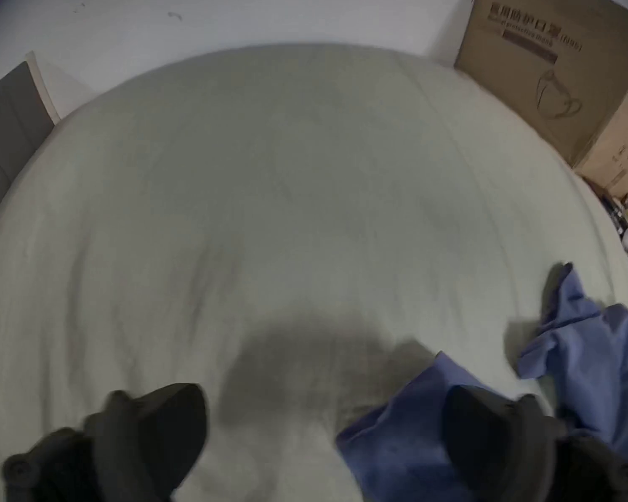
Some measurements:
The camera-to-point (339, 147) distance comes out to 0.212 m.
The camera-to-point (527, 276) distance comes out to 0.145 m.
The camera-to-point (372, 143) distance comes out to 0.220 m.
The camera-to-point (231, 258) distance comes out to 0.146 m.
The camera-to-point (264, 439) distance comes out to 0.091 m.
